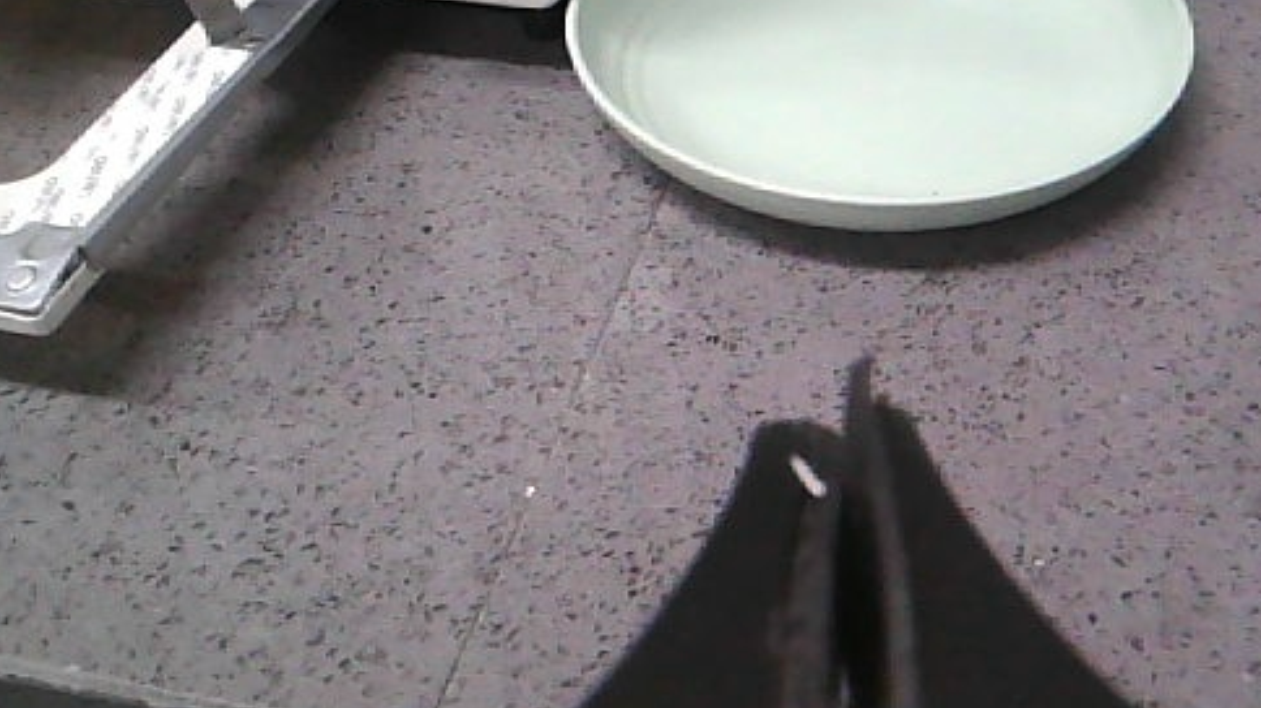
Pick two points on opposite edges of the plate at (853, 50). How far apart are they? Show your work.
Physical span ≈ 18.8 cm
Edges: (571, 50), (1191, 50)
Span in the image = 1191 - 571 = 620 px
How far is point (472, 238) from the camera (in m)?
0.36
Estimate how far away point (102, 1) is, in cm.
45.9
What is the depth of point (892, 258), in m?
0.36
